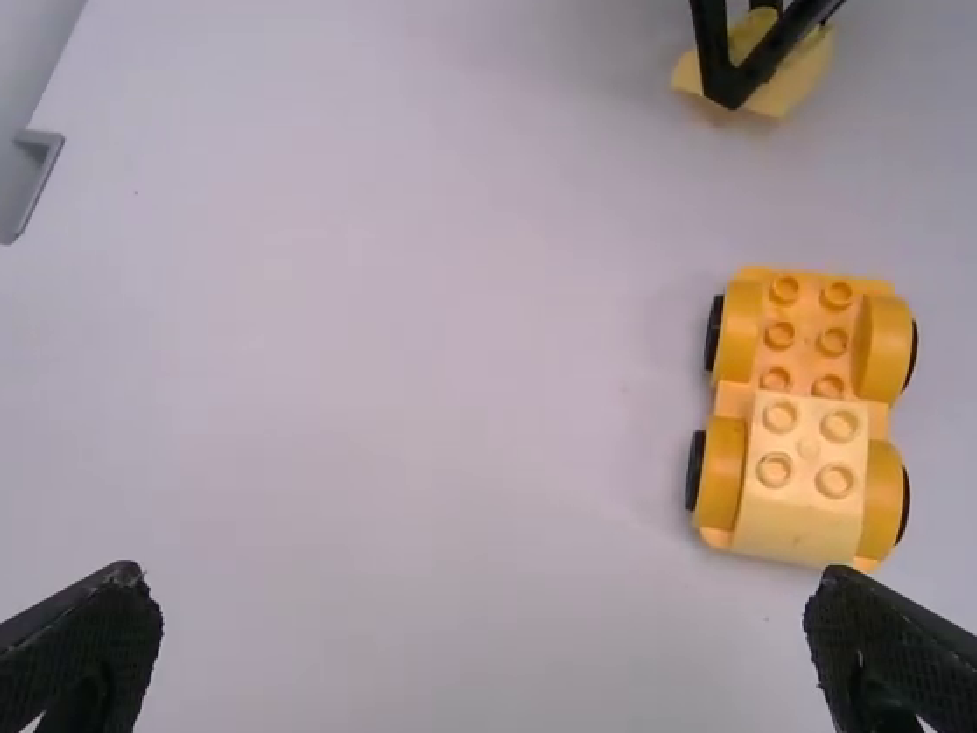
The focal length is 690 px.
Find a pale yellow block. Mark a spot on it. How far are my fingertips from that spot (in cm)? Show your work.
Where the fingertips would meet: pixel (478, 604), depth: about 9.5 cm
Pale yellow block: pixel (801, 515), depth: about 19.3 cm
Forward = object depth - fingertip depth = 19.3 - 9.5 = 9.8 cm
Right of the fingertips: about 9.2 cm
Down from the fingertips: about 1.1 cm
Total distance = sqrt(forward^2 + right^2 + down^2) = sqrt(9.8^2 + 9.2^2 + 1.1^2) = 13.5 cm
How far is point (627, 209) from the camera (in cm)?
27.2
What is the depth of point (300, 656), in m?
0.25
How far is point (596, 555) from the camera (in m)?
0.24
